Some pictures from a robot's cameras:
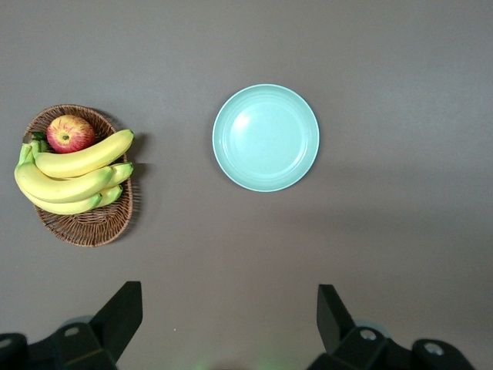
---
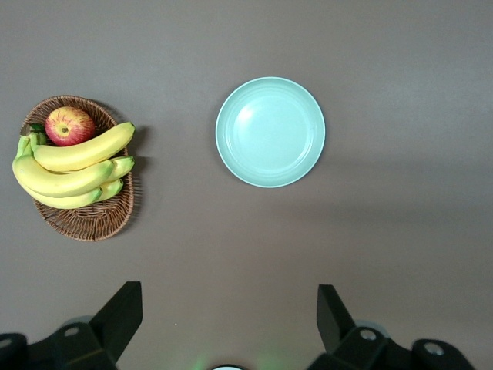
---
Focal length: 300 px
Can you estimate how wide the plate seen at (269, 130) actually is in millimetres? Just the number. 199
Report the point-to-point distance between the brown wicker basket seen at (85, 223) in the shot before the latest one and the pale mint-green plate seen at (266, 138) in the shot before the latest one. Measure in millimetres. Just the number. 411
